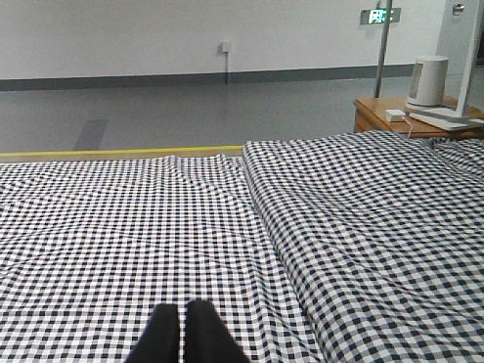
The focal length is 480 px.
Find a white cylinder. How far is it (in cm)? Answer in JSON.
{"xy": [431, 68], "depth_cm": 185.9}
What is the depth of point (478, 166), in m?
1.27
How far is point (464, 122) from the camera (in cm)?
171.1
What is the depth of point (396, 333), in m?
0.66
